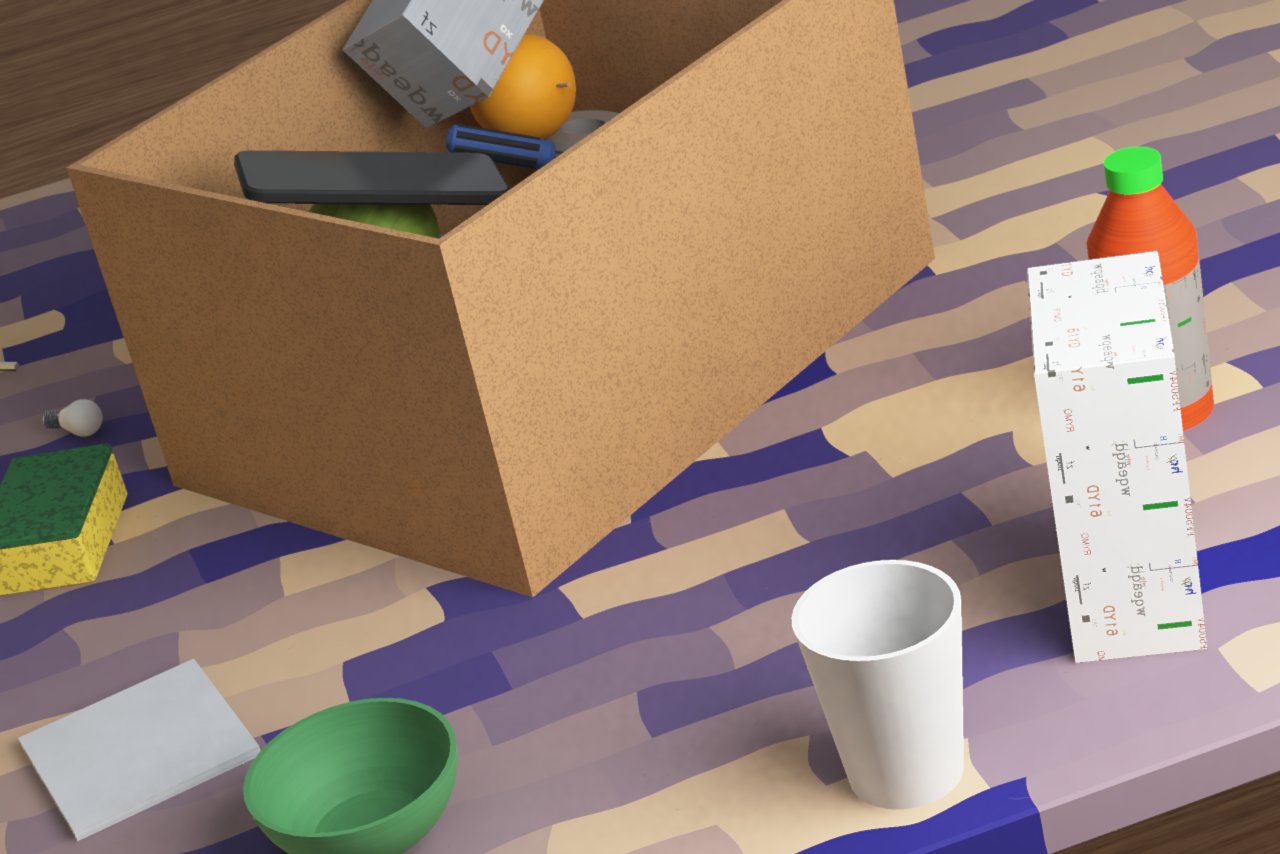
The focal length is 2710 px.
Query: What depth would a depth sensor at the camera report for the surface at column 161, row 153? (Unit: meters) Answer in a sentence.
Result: In this image, the depth of the surface at column 161, row 153 is roughly 1.60 m.
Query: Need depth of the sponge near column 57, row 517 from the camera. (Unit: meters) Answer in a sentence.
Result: The sponge near column 57, row 517 has a depth from the camera of 1.58 m.
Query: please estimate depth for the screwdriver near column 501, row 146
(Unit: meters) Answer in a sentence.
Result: The depth at the screwdriver near column 501, row 146 is 1.68 m.
